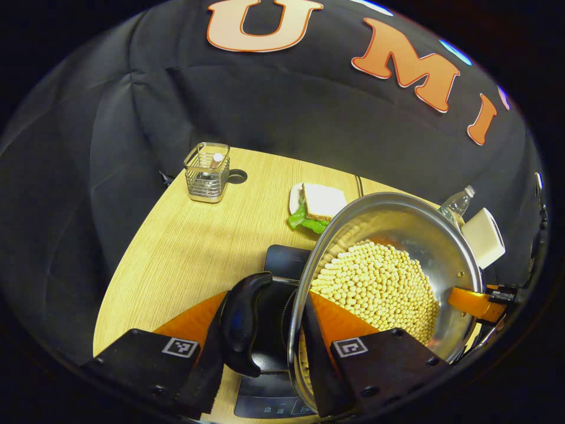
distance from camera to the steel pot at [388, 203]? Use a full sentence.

The distance between the lens and the steel pot at [388, 203] is 0.182 metres.

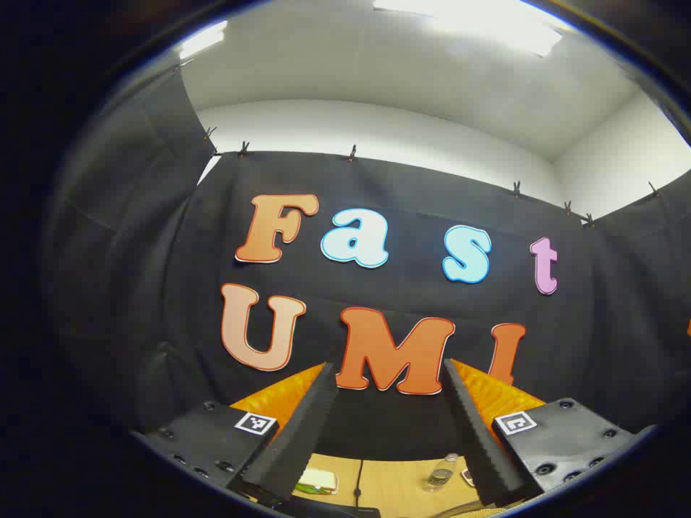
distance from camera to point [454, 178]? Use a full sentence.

The distance between the lens and point [454, 178] is 0.892 metres.

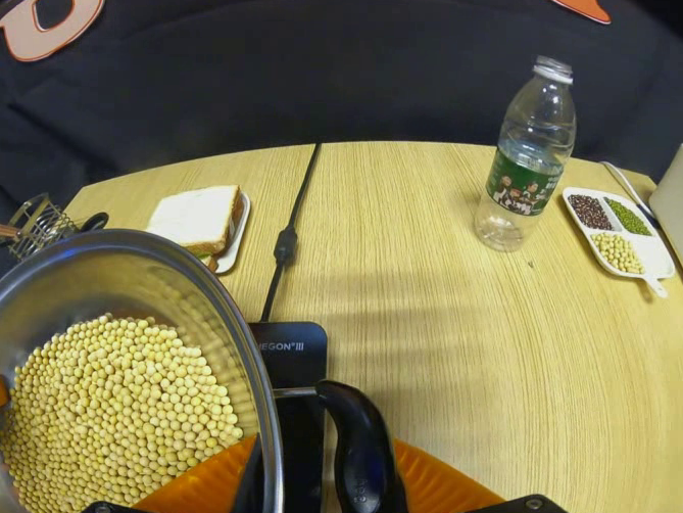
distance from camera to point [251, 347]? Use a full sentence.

The distance between the lens and point [251, 347] is 0.115 metres.

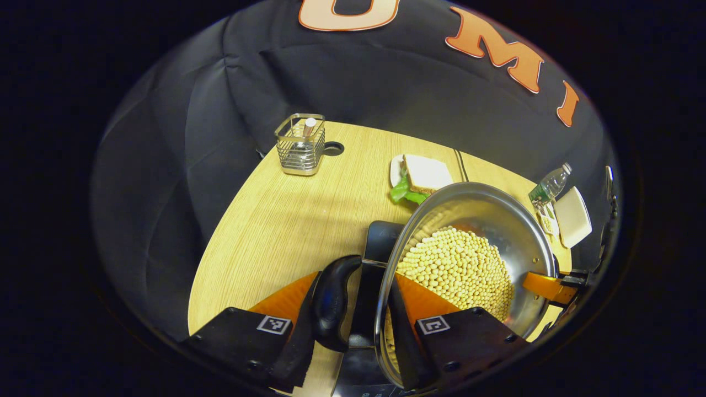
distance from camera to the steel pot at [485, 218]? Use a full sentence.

The distance between the lens and the steel pot at [485, 218] is 0.191 metres.

